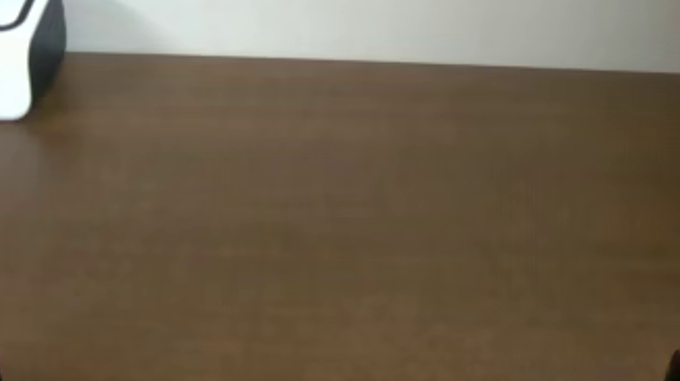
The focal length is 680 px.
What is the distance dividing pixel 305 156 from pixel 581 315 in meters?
0.212

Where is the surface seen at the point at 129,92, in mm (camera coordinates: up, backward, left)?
(82, -552, 175)

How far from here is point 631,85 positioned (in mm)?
614

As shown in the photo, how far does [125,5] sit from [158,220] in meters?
0.276

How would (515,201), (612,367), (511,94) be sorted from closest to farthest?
(612,367) < (515,201) < (511,94)

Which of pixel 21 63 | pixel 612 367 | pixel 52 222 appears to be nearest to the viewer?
pixel 612 367

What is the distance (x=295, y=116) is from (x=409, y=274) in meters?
0.198

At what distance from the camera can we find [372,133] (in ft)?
1.687

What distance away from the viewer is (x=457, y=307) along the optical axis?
36.0 cm

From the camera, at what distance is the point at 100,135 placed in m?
0.492

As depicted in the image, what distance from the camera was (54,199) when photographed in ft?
1.386

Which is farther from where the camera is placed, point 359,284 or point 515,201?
point 515,201

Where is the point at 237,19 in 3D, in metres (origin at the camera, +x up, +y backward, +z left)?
(0.157, -0.604, 0.094)

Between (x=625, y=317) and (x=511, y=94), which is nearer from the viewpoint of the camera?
(x=625, y=317)

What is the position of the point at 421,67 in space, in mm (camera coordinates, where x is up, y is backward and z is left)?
(115, -621, -76)

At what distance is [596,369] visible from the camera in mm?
331

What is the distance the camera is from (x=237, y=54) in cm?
62.4

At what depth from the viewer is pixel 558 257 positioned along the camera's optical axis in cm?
40.1

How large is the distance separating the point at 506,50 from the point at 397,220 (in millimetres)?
280

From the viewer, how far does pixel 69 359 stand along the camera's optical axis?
12.51 inches

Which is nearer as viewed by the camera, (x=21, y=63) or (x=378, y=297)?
(x=378, y=297)

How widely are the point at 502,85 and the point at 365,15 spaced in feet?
0.453

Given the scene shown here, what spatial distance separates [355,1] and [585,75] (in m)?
0.227
